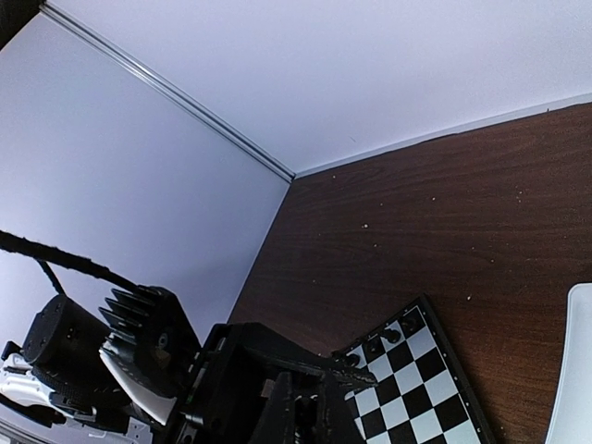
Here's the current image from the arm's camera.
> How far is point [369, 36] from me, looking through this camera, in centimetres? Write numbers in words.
forty-three centimetres
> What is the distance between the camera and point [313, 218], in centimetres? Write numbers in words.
seventy-one centimetres
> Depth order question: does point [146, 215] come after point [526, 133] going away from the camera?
yes
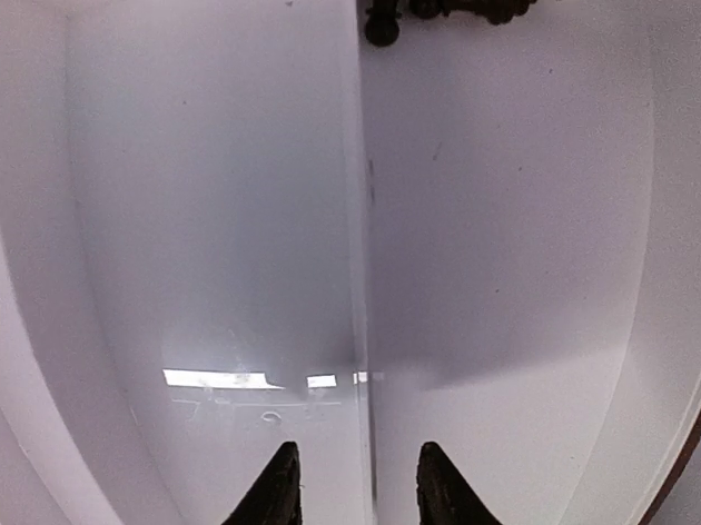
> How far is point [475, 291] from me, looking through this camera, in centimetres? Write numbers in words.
ten centimetres
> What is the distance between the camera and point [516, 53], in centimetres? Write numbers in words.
eight centimetres
